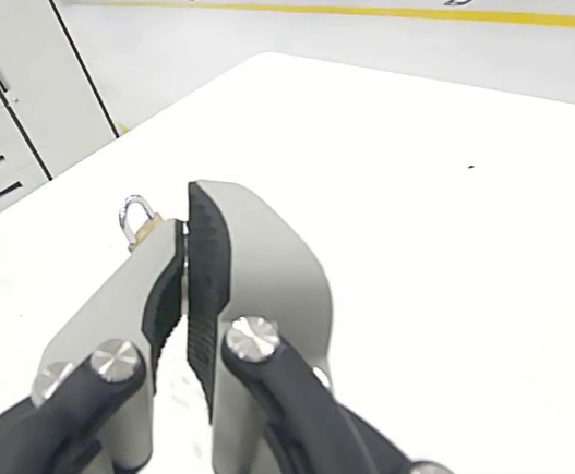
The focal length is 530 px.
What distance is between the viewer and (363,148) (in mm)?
468

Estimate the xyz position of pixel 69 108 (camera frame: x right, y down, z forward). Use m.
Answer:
(-0.951, -0.593, 2.212)

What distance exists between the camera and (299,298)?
0.106 metres

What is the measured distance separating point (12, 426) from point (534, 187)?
14.54 inches

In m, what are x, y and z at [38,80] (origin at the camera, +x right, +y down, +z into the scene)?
(-1.046, -0.695, 2.087)

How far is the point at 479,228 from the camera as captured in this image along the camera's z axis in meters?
0.363

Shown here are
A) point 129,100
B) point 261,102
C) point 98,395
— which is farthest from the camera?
point 129,100

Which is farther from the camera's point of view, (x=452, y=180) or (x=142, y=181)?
(x=142, y=181)

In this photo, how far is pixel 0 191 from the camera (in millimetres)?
2110

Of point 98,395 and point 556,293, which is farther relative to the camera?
point 556,293

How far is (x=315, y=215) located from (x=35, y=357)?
0.246 m

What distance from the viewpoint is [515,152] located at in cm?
41.1

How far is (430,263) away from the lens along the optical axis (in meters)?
0.349

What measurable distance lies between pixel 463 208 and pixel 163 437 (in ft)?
0.795

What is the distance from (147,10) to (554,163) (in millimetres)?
4806

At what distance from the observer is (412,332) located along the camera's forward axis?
1.024 ft

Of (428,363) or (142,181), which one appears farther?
(142,181)

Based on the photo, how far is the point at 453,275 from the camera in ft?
1.106

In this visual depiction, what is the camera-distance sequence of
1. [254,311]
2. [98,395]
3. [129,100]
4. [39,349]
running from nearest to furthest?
[98,395] → [254,311] → [39,349] → [129,100]

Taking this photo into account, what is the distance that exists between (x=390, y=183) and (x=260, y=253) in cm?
33.0

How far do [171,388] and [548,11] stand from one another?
7.995ft

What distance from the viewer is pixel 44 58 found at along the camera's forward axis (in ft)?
6.799

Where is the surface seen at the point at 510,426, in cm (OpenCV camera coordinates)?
(9.9, 8.4, 26.0)
